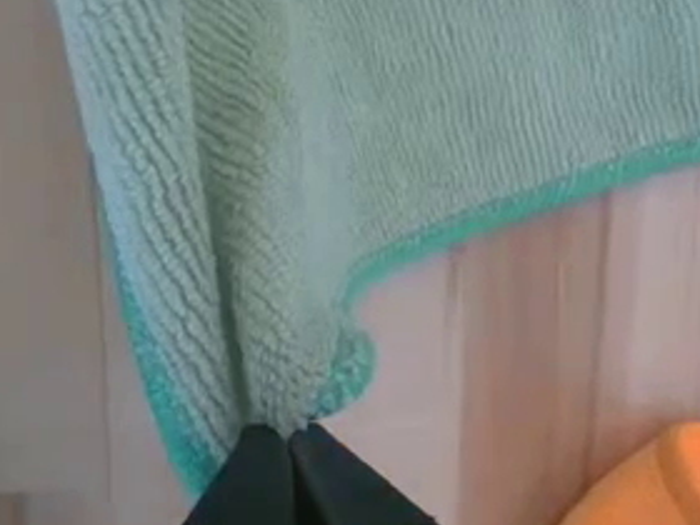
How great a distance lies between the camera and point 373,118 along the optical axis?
19.2 cm

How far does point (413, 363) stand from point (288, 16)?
0.087 metres

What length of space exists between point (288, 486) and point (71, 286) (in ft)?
0.372

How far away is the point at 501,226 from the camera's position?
0.205 metres

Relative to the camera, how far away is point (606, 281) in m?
0.214

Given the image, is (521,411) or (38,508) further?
(521,411)

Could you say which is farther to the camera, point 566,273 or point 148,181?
point 566,273

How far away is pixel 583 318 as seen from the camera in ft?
0.701

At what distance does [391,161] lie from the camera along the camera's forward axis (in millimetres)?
194

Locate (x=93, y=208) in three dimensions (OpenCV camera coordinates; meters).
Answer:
(-0.059, -0.013, 0.180)

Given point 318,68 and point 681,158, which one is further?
point 681,158

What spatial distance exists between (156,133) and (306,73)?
5.9 cm

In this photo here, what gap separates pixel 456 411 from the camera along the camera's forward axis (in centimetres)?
20.8

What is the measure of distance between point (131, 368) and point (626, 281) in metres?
0.123

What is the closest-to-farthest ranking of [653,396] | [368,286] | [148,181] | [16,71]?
[148,181] < [16,71] < [368,286] < [653,396]

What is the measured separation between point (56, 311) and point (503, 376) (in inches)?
4.35

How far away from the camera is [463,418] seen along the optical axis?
0.687 feet

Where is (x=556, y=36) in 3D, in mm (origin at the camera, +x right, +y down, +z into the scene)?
(45, -51, 201)

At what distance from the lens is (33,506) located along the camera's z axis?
0.606ft

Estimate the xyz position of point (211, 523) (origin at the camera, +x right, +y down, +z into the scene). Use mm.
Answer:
(-13, 24, 72)

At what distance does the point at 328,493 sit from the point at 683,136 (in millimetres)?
160

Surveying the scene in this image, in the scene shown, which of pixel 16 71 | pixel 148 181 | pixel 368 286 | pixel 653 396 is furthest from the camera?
pixel 653 396

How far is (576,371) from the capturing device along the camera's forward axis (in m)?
0.215
